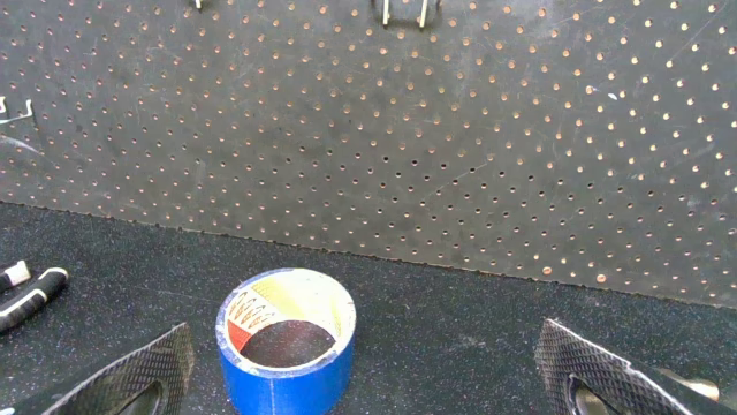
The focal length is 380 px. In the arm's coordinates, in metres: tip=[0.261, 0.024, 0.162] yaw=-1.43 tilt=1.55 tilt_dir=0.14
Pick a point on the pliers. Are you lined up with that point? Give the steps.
Pliers: pixel (45, 288)
Spot straight below the gripper: below the picture
Offset right in the picture: about -0.245 m
Offset up in the picture: about 0.152 m
Picture right, in the arm's axes = (cos(yaw), sin(yaw)) = (cos(-1.43), sin(-1.43)) = (0.140, -0.990)
Picture up, in the arm's axes = (-sin(yaw), cos(yaw)) = (0.990, 0.140)
Move = offset right * picture right + offset up * picture up = -0.245 * (0.140, -0.990) + 0.152 * (0.990, 0.140) = (0.116, 0.264) m
New position = tip + move = (0.261, 0.024) + (0.116, 0.264) = (0.377, 0.288) m
Length of the move = sqrt(0.116^2 + 0.264^2) = 0.288 m
Lined up (within 0.02 m)? 0.288 >= 0.02, so no
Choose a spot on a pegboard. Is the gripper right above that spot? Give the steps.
Pegboard: pixel (462, 137)
Spot straight below the gripper: below the picture
Offset right in the picture: about 0.083 m
Offset up in the picture: about 0.252 m
Picture right, in the arm's axes = (cos(yaw), sin(yaw)) = (cos(-1.43), sin(-1.43)) = (0.140, -0.990)
Picture up, in the arm's axes = (-sin(yaw), cos(yaw)) = (0.990, 0.140)
Move = offset right * picture right + offset up * picture up = 0.083 * (0.140, -0.990) + 0.252 * (0.990, 0.140) = (0.261, -0.047) m
New position = tip + move = (0.261, 0.024) + (0.261, -0.047) = (0.522, -0.023) m
Length of the move = sqrt(0.261^2 + (-0.047)^2) = 0.265 m
Lined up (within 0.02 m)? 0.265 >= 0.02, so no
